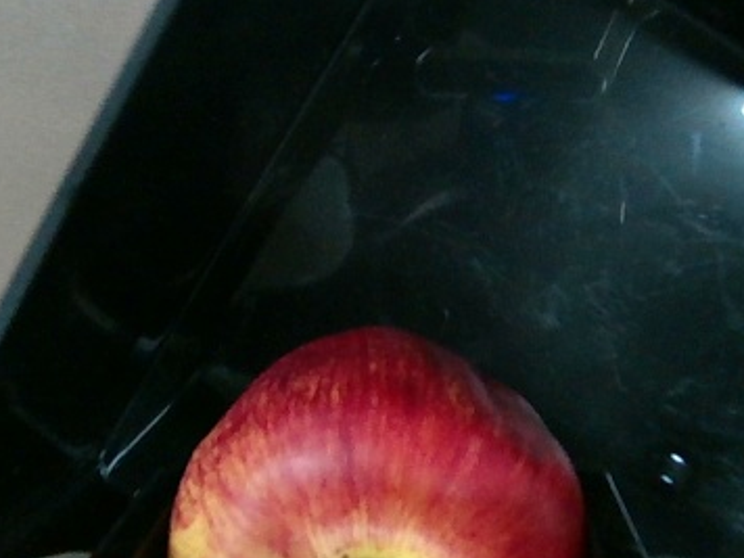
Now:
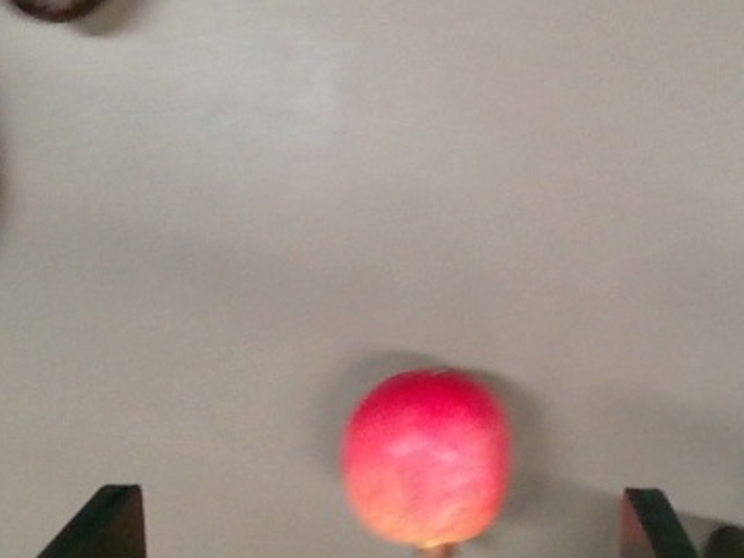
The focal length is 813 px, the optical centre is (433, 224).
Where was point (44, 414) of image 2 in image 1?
out of view
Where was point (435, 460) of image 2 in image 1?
out of view
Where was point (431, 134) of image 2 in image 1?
out of view
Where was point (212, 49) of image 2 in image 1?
out of view
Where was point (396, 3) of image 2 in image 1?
out of view
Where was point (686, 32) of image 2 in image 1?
out of view
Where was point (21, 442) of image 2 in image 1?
out of view
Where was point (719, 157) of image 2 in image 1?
out of view
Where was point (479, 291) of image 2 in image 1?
out of view
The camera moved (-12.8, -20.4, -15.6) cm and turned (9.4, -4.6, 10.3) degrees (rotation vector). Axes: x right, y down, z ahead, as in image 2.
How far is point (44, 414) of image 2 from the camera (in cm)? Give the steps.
Match in image 1: out of view, so can't triangulate
Depth ≈ 44.9 cm
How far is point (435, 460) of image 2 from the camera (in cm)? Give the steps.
Match in image 1: out of view, so can't triangulate
Depth ≈ 33.8 cm
